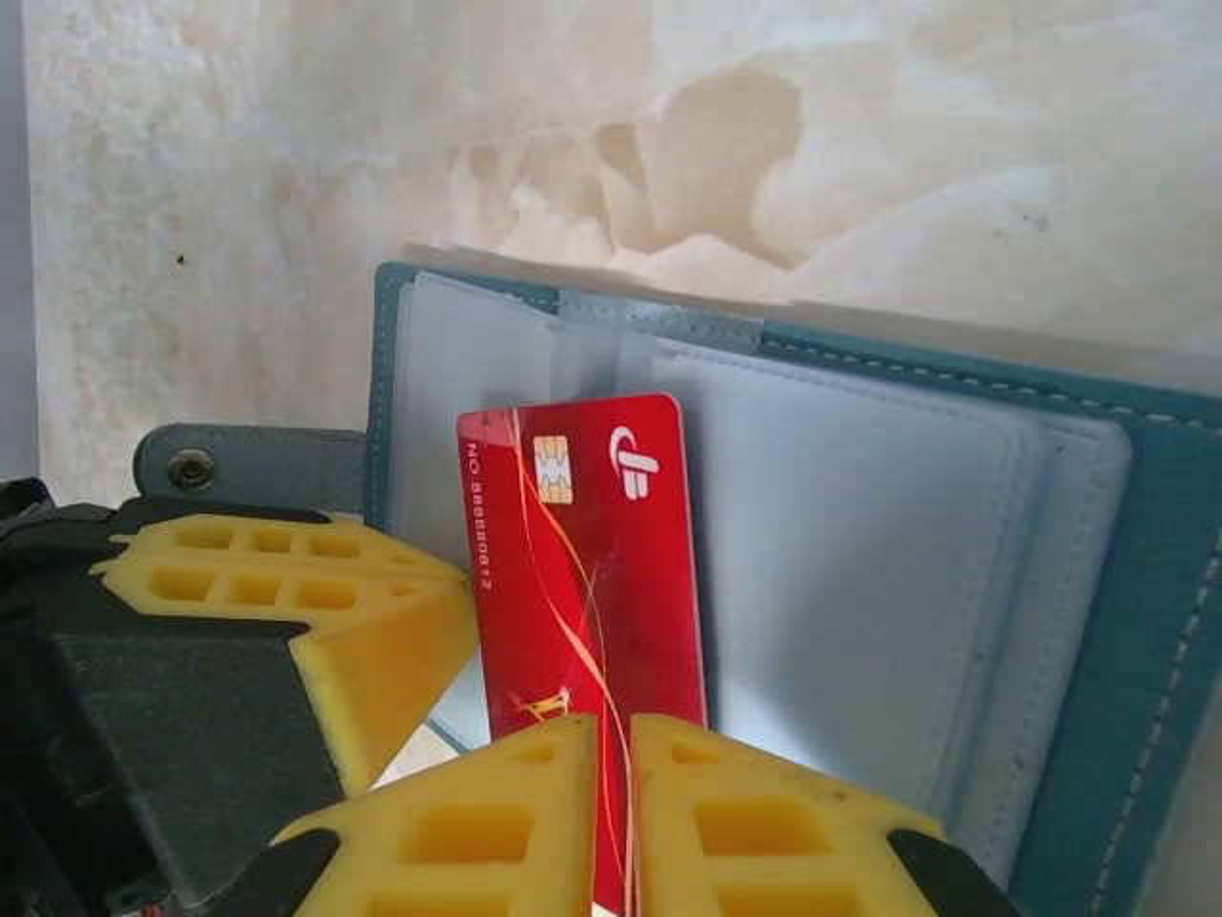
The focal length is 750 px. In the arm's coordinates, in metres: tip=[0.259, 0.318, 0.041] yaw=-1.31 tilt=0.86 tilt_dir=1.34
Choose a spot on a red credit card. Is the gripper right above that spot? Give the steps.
Red credit card: at (575, 486)
Where the gripper would land: (732, 696)
Gap right in the image ≈ -0.024 m
Gap up in the image ≈ 0.029 m
Image right, in the arm's axes = (cos(yaw), sin(yaw)) = (cos(-1.31), sin(-1.31)) = (0.258, -0.966)
Image up, in the arm's axes = (-sin(yaw), cos(yaw)) = (0.966, 0.258)
Move = gap right · image right + gap up · image up = -0.024 · (0.258, -0.966) + 0.029 · (0.966, 0.258) = (0.022, 0.031) m
Goal = tip + move = (0.259, 0.318) + (0.022, 0.031) = (0.281, 0.349) m
Distance to move = √(0.022² + 0.031²) = 0.038 m
Lined up (within 0.02 m)? 0.038 ≥ 0.02, so no
